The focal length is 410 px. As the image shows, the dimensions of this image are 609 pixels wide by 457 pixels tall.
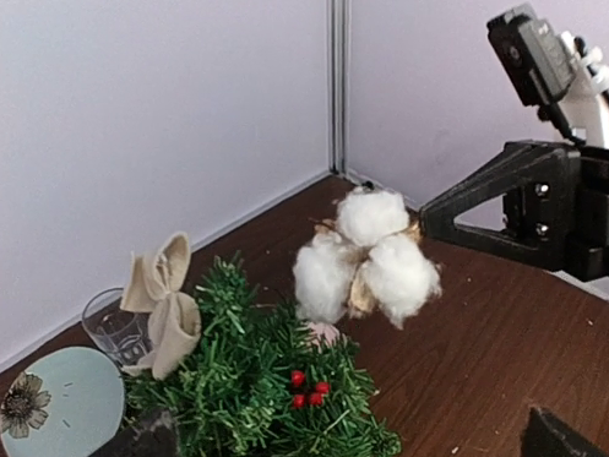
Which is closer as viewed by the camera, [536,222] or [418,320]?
[536,222]

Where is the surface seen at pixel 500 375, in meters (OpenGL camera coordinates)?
(0.248, -0.191, -0.465)

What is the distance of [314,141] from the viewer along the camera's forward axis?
2.838 ft

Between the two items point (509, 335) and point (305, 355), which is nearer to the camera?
point (305, 355)

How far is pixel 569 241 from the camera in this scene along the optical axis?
0.602ft

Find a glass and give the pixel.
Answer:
[113,327]

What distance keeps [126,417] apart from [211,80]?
0.51 m

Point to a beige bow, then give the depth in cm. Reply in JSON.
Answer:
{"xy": [162, 303], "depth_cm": 24.7}

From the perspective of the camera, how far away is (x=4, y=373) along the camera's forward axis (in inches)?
19.58

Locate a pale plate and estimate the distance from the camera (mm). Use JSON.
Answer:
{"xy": [60, 407], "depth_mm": 449}

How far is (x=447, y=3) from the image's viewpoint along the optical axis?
22.94 inches

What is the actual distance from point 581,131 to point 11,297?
0.69m

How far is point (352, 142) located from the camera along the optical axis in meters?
0.90

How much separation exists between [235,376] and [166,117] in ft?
1.64

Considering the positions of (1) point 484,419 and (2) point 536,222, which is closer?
(2) point 536,222

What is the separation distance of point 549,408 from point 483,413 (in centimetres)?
8.9

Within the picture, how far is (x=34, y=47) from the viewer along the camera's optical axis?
418mm

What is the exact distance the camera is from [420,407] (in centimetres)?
44.6

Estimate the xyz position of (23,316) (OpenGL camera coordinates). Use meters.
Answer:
(-0.439, -0.136, -0.534)

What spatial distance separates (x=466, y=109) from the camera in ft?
2.15
